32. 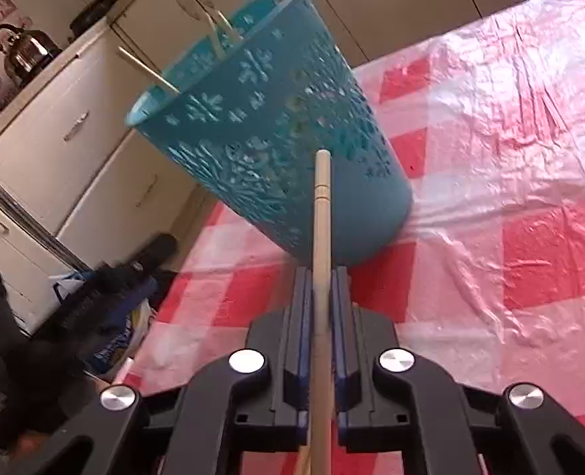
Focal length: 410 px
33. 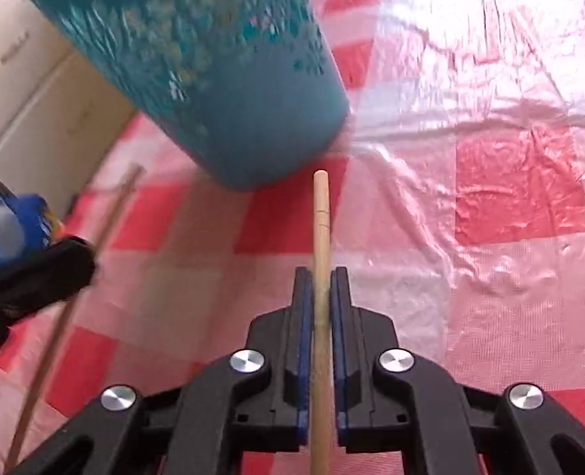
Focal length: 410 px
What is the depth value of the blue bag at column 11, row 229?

25.8 inches

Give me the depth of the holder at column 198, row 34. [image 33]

5.9 inches

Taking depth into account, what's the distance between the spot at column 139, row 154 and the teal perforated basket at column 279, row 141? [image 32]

51.5 inches

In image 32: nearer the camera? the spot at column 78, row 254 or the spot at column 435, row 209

The spot at column 435, row 209

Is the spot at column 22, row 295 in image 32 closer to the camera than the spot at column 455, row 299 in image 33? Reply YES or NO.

NO

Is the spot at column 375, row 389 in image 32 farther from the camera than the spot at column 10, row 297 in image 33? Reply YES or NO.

NO

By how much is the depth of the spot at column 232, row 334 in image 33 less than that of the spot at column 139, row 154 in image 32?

46.8 inches

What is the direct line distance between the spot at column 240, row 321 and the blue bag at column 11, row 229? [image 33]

27.6 inches

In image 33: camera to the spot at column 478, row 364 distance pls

4.8 inches

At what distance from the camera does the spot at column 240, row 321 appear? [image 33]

7.1 inches

